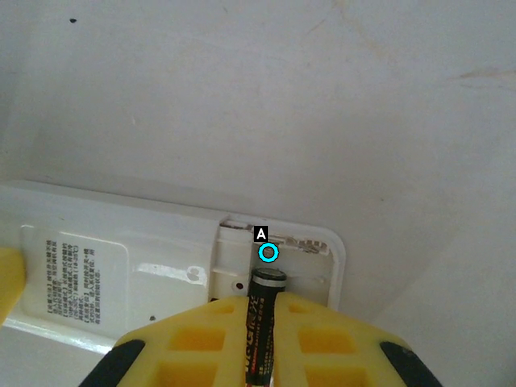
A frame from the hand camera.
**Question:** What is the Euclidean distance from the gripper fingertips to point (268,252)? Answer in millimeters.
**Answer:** 17mm

